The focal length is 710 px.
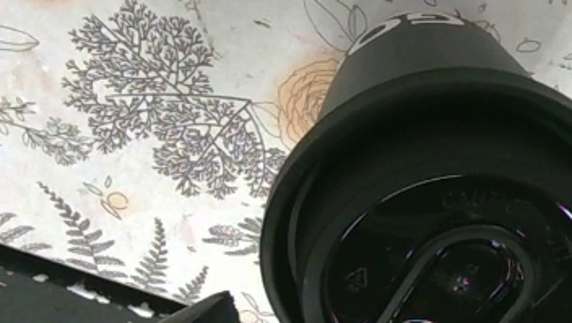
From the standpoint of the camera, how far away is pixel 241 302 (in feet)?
1.014

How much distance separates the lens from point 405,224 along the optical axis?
0.472 feet

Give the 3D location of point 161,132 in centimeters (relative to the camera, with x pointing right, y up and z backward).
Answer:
(-4.3, 1.0, -27.5)

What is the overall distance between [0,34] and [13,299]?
0.113 m

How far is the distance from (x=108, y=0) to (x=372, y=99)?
13.4 centimetres

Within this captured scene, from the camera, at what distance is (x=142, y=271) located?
0.305 metres

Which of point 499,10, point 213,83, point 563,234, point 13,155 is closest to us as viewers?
point 563,234

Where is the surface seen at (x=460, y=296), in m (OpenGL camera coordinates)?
(0.038, -0.030, -0.150)

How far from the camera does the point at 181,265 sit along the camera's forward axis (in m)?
0.302

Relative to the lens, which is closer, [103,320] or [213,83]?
[213,83]

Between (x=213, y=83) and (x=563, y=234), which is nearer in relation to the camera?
(x=563, y=234)

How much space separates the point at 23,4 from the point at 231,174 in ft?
0.287

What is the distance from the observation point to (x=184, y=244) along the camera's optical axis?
29.7cm

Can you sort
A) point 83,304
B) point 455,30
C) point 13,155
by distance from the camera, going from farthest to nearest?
point 83,304
point 13,155
point 455,30

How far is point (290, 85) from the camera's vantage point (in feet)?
0.857

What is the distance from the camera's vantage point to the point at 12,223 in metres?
0.300

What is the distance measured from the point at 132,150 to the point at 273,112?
5.5cm

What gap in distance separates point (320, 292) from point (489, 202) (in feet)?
0.136

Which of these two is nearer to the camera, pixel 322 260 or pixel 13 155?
pixel 322 260

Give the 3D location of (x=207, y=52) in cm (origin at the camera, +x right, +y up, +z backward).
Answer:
(-2.5, 3.7, -25.9)

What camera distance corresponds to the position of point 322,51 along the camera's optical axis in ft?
0.833

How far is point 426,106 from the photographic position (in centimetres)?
15.0

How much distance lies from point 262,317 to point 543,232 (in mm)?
189
